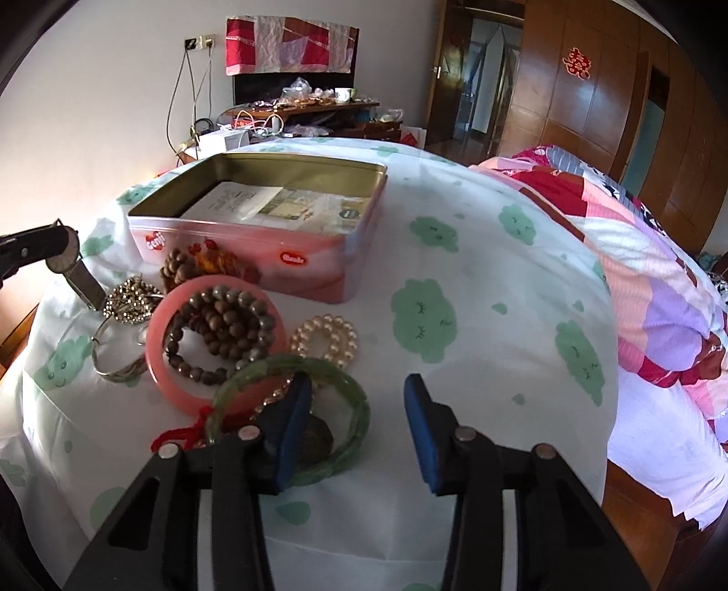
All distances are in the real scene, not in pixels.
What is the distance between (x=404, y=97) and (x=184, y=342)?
293.0 cm

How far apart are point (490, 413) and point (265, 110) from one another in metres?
1.533

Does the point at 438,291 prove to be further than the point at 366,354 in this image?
Yes

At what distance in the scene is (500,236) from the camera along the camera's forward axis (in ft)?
0.826

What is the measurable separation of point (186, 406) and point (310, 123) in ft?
5.567

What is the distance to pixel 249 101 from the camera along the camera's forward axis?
1.118 meters

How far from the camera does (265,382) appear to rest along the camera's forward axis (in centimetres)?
11.9

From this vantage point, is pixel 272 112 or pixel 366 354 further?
pixel 272 112

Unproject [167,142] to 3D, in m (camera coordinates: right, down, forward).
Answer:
(-0.976, -0.868, 1.008)

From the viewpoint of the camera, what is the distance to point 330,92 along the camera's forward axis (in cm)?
122.5

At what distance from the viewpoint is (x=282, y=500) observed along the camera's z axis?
9.0 cm

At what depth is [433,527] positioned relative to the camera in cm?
8.4

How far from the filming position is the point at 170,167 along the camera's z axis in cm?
111.4

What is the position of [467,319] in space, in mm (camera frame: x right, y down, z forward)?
(73, 7, 172)

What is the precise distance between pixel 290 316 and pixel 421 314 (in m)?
0.082

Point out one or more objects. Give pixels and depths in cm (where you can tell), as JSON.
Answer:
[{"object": "cream pearl bracelet", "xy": [324, 341]}, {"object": "cloud-print white cloth", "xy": [455, 296], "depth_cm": 18.7}, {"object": "green jade-like bangle", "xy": [351, 387]}]

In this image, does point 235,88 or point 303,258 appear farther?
point 235,88

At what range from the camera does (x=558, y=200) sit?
54.0 cm
